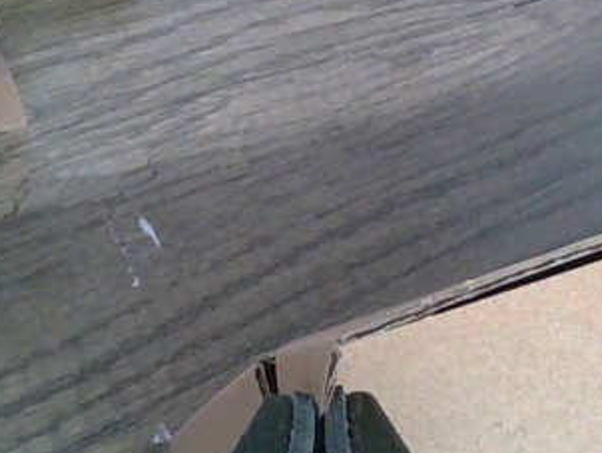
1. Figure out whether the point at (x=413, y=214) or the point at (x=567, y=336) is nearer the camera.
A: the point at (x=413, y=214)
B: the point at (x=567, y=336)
B
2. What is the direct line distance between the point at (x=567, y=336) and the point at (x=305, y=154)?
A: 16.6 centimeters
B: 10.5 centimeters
A
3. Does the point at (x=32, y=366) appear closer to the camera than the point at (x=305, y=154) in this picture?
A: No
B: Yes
B
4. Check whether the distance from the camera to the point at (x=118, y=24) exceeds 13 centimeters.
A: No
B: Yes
B
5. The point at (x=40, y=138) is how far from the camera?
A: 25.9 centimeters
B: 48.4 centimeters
A
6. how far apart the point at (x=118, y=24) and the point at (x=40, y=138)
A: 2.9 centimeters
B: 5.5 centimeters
B
